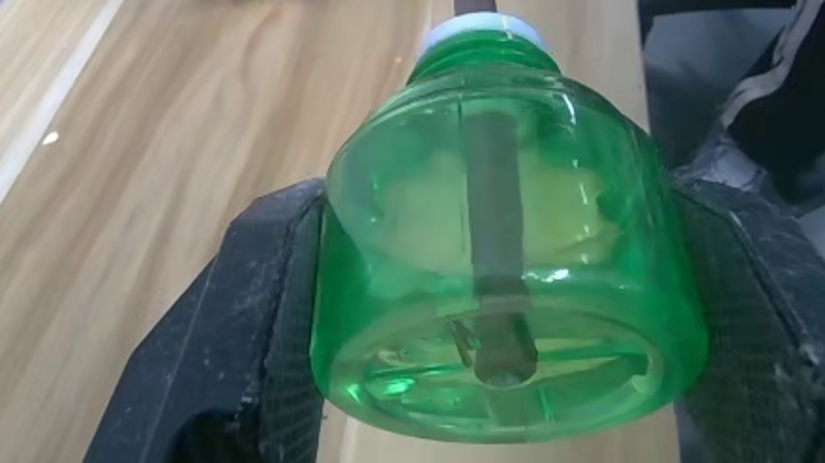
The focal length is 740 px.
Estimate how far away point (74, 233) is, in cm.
26.4
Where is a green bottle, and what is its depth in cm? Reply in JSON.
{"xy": [509, 298], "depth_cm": 7.0}
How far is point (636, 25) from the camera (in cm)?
35.6
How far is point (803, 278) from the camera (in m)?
0.07
